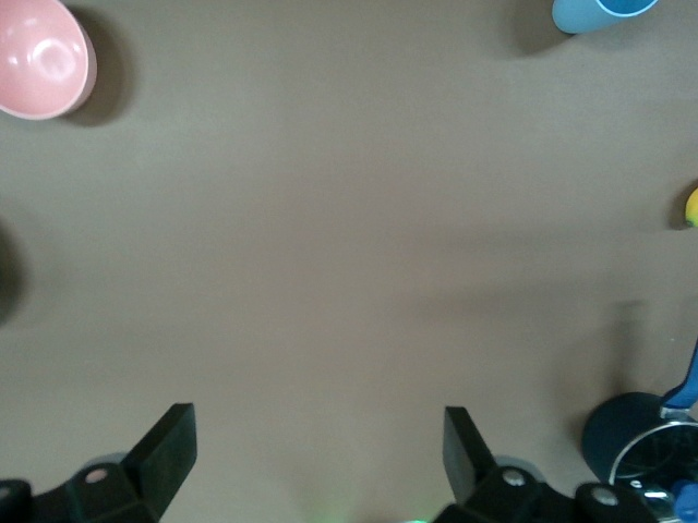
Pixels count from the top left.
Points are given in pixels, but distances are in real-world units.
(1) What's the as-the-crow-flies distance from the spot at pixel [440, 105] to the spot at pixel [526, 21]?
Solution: 5.6 inches.
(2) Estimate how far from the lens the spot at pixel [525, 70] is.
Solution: 20.6 inches.
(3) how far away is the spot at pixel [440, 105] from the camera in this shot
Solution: 20.9 inches.
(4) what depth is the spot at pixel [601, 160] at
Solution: 21.8 inches.
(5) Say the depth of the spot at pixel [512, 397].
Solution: 25.0 inches.
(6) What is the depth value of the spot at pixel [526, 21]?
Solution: 20.1 inches.
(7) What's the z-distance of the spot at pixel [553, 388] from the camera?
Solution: 25.0 inches.
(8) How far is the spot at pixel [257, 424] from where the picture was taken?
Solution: 25.1 inches.
